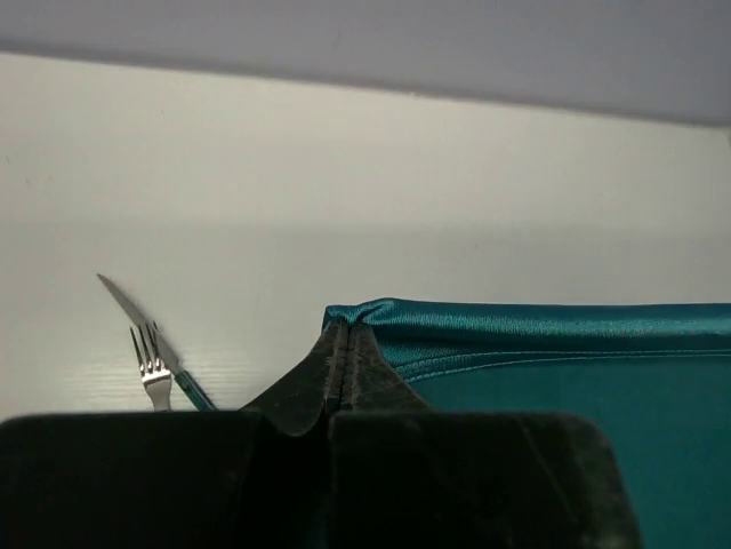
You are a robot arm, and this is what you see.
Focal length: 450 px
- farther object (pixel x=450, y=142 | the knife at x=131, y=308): pixel x=450, y=142
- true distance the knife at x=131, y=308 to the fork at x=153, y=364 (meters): 0.06
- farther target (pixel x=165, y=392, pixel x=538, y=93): pixel x=538, y=93
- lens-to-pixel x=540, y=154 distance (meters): 0.58
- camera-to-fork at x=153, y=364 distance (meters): 0.41
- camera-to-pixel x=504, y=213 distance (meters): 0.55
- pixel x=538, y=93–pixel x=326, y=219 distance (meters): 0.32
